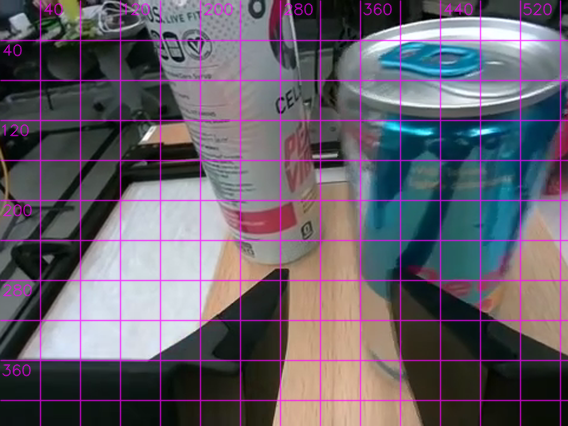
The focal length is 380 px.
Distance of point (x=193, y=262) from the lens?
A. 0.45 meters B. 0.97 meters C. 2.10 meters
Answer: A.
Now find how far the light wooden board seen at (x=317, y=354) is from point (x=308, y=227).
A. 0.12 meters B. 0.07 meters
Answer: B.
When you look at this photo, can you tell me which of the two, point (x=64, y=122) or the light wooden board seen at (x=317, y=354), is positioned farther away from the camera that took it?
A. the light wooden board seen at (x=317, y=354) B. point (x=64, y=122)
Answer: B.
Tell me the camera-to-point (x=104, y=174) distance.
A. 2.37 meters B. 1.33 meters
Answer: A.
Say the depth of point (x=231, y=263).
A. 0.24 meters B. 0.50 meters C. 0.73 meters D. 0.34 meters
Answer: A.
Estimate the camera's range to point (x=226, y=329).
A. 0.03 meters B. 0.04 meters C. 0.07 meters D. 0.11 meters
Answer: C.
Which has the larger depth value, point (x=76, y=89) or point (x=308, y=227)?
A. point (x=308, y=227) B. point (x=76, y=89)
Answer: B.
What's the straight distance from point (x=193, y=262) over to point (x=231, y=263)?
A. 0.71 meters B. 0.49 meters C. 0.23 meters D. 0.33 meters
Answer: C.
